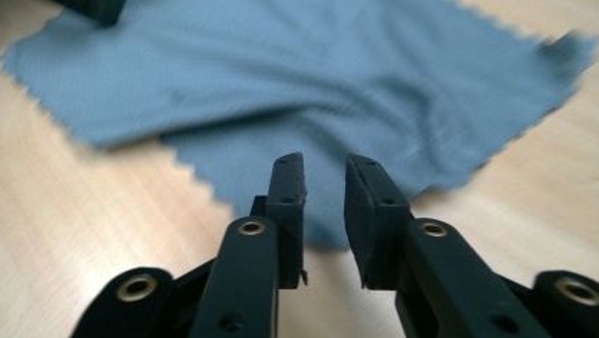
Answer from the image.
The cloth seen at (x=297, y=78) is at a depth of 6.4 inches.
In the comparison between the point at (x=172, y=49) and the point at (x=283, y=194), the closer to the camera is the point at (x=283, y=194).
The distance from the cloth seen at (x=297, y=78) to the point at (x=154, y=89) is 3.0 inches.
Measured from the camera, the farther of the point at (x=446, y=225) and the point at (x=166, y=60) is the point at (x=166, y=60).
